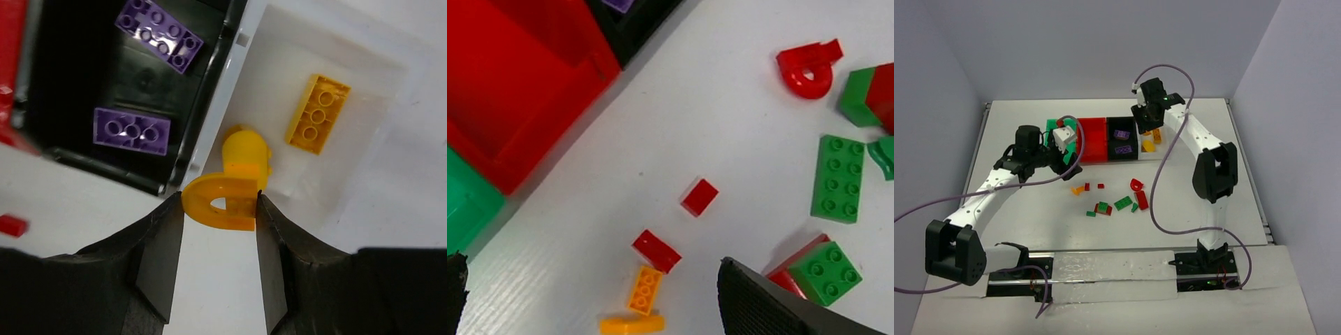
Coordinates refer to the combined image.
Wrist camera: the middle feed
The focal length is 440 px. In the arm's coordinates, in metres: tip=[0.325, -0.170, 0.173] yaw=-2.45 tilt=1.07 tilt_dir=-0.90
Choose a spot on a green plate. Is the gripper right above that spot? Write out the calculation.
Green plate: pixel (840, 177)
Going straight down, the gripper lands at: (591, 282)
Offset right in the image ≈ 0.185 m
Offset up in the image ≈ 0.079 m
Image right, in the arm's axes = (cos(yaw), sin(yaw)) = (cos(-2.45), sin(-2.45)) = (-0.770, -0.638)
Image up, in the arm's axes = (-sin(yaw), cos(yaw)) = (0.638, -0.770)
Move = offset right · image right + offset up · image up = 0.185 · (-0.770, -0.638) + 0.079 · (0.638, -0.770) = (-0.092, -0.179) m
Goal = tip + move = (0.325, -0.170) + (-0.092, -0.179) = (0.233, -0.349) m
Distance to move = √((-0.092)² + (-0.179)²) = 0.201 m
Lined up (within 0.02 m)? 0.201 ≥ 0.02, so no
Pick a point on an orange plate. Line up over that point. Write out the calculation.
Orange plate: pixel (644, 289)
Going straight down, the gripper lands at: (591, 282)
Offset right in the image ≈ 0.037 m
Offset up in the image ≈ -0.005 m
Image right, in the arm's axes = (cos(yaw), sin(yaw)) = (cos(-2.45), sin(-2.45)) = (-0.770, -0.638)
Image up, in the arm's axes = (-sin(yaw), cos(yaw)) = (0.638, -0.770)
Move = offset right · image right + offset up · image up = 0.037 · (-0.770, -0.638) + (-0.005) · (0.638, -0.770) = (-0.032, -0.020) m
Goal = tip + move = (0.325, -0.170) + (-0.032, -0.020) = (0.293, -0.190) m
Distance to move = √((-0.032)² + (-0.020)²) = 0.038 m
Lined up before moving (within 0.02 m)? 0.038 ≥ 0.02, so no
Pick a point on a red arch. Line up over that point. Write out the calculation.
Red arch: pixel (808, 68)
Going straight down, the gripper lands at: (591, 282)
Offset right in the image ≈ 0.167 m
Offset up in the image ≈ 0.166 m
Image right, in the arm's axes = (cos(yaw), sin(yaw)) = (cos(-2.45), sin(-2.45)) = (-0.770, -0.638)
Image up, in the arm's axes = (-sin(yaw), cos(yaw)) = (0.638, -0.770)
Move = offset right · image right + offset up · image up = 0.167 · (-0.770, -0.638) + 0.166 · (0.638, -0.770) = (-0.023, -0.234) m
Goal = tip + move = (0.325, -0.170) + (-0.023, -0.234) = (0.302, -0.404) m
Distance to move = √((-0.023)² + (-0.234)²) = 0.235 m
Lined up before moving (within 0.02 m)? 0.235 ≥ 0.02, so no
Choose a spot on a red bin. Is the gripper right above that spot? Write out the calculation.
Red bin: pixel (476, 54)
Going straight down, the gripper lands at: (591, 282)
Offset right in the image ≈ -0.090 m
Offset up in the image ≈ 0.171 m
Image right, in the arm's axes = (cos(yaw), sin(yaw)) = (cos(-2.45), sin(-2.45)) = (-0.770, -0.638)
Image up, in the arm's axes = (-sin(yaw), cos(yaw)) = (0.638, -0.770)
Move = offset right · image right + offset up · image up = -0.090 · (-0.770, -0.638) + 0.171 · (0.638, -0.770) = (0.178, -0.074) m
Goal = tip + move = (0.325, -0.170) + (0.178, -0.074) = (0.503, -0.244) m
Distance to move = √(0.178² + (-0.074)²) = 0.193 m
Lined up (within 0.02 m)? 0.193 ≥ 0.02, so no
